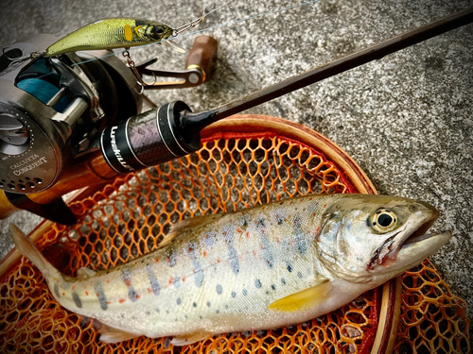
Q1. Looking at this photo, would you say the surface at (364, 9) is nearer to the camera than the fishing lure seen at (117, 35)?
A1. nope

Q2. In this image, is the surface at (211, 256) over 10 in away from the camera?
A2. nope

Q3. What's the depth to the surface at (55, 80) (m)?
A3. The camera is 0.208 m from the surface at (55, 80).

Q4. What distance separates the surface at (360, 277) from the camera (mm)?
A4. Depth: 183 mm.

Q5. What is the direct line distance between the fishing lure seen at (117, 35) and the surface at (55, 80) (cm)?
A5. That's roughly 3.7 cm.

